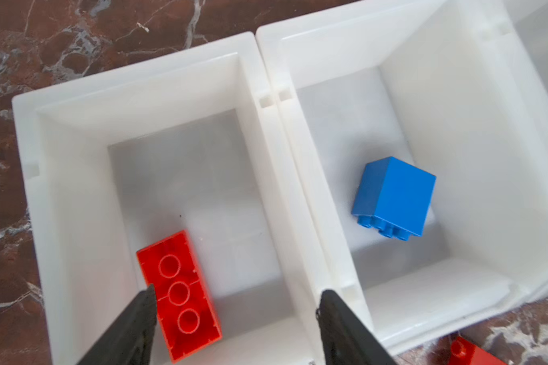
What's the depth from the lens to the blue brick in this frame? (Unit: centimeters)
16.7

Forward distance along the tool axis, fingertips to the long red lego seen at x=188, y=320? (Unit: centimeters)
4.3

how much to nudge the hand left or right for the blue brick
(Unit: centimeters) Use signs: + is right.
9.8

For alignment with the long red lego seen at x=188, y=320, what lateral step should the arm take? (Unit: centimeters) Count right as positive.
-2.8

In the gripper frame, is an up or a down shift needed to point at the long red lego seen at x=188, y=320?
down

